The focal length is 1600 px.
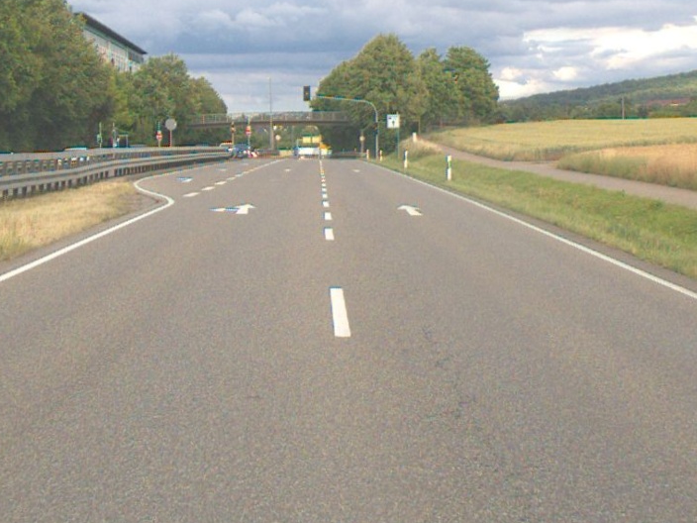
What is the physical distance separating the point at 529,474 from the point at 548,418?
1531 mm

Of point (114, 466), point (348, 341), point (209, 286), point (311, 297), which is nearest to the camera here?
point (114, 466)

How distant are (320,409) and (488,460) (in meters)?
1.53

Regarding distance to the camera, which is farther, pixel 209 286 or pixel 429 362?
pixel 209 286

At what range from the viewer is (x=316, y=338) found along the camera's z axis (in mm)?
12307

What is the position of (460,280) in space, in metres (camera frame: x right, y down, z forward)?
(1.21, 0.19, 17.30)

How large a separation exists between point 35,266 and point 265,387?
9561 millimetres

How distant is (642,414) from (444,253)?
12.0 m

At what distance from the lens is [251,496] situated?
688 centimetres

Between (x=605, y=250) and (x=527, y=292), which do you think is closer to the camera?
(x=527, y=292)

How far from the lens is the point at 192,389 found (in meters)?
9.81

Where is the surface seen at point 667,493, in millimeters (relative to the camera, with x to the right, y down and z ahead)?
(1398, 963, 7156)

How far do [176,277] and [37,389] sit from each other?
7.82 meters

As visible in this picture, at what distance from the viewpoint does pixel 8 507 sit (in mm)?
6665

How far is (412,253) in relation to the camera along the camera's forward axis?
69.3 feet

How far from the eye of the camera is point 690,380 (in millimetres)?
10349

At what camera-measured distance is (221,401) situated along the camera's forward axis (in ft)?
30.7

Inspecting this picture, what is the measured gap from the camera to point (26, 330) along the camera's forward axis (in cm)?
1261

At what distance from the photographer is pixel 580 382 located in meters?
10.2

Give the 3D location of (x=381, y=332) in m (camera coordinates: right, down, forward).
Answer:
(0.26, 0.53, 12.73)

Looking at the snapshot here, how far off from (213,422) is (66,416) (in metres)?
0.79

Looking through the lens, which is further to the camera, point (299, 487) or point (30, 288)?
point (30, 288)

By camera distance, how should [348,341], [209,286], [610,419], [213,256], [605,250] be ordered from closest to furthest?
[610,419], [348,341], [209,286], [213,256], [605,250]
